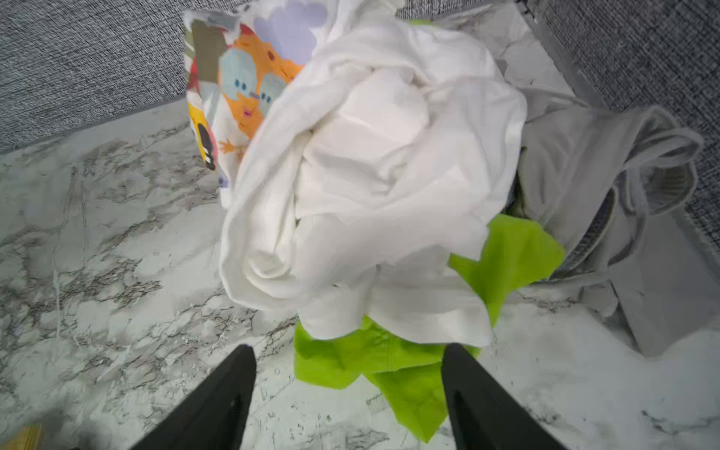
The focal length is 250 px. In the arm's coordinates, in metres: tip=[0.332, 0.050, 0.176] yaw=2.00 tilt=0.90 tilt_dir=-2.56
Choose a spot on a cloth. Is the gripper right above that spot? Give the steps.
Cloth: at (376, 171)
Where the gripper would land: (375, 347)
Offset right in the picture ≈ 0.014 m
Offset up in the picture ≈ 0.090 m
Picture right, in the arm's axes = (cos(yaw), sin(yaw)) = (cos(2.00), sin(2.00)) = (-0.416, 0.909)
Picture up, in the arm's axes = (-sin(yaw), cos(yaw)) = (-0.909, -0.416)
Move = offset right × picture right + offset up × picture up = 0.014 × (-0.416, 0.909) + 0.090 × (-0.909, -0.416) = (-0.088, -0.025) m
Goal = tip + move = (0.332, 0.050) + (-0.088, -0.025) = (0.244, 0.025) m
Length of the move = √((-0.088)² + (-0.025)²) = 0.091 m
Lined up (within 0.02 m)? 0.091 ≥ 0.02, so no
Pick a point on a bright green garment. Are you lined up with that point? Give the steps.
Bright green garment: at (521, 257)
Where the gripper would land: (375, 347)
Offset right in the picture ≈ 0.125 m
Offset up in the picture ≈ 0.064 m
Picture right, in the arm's axes = (cos(yaw), sin(yaw)) = (cos(2.00), sin(2.00)) = (-0.416, 0.909)
Picture up, in the arm's axes = (-sin(yaw), cos(yaw)) = (-0.909, -0.416)
Move = offset right × picture right + offset up × picture up = 0.125 × (-0.416, 0.909) + 0.064 × (-0.909, -0.416) = (-0.110, 0.087) m
Goal = tip + move = (0.332, 0.050) + (-0.110, 0.087) = (0.222, 0.137) m
Length of the move = √((-0.110)² + 0.087²) = 0.140 m
Lined up (within 0.02 m)? 0.140 ≥ 0.02, so no
